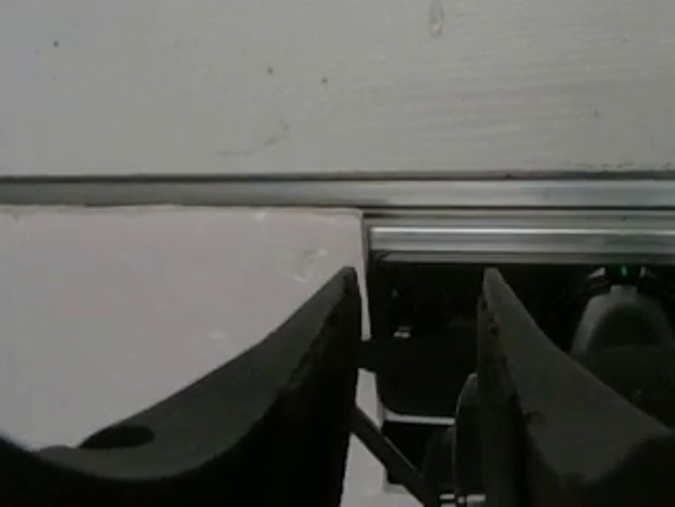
Prompt: What's nearer the camera in this picture, point (657, 139) or point (177, 165)?
A. point (177, 165)
B. point (657, 139)
Response: B.

Prompt: How far into the scene is point (348, 47), counting from the camera?
A. 19 cm
B. 30 cm
C. 12 cm
D. 8 cm
Response: B.

Prompt: From the camera's viewpoint, is point (566, 440) closer in than point (434, 398)?
A. No
B. Yes
Response: B.

Prompt: Quick check: how far is point (177, 165) from point (657, 139)?
A. 57 cm
B. 19 cm
C. 11 cm
D. 33 cm
Response: B.

Prompt: Looking at this photo, what's the depth of point (253, 76)?
A. 32 cm
B. 59 cm
Response: A.

Prompt: How distant is point (434, 398) from point (253, 76)?
A. 27 cm
B. 15 cm
C. 8 cm
D. 48 cm
Response: B.

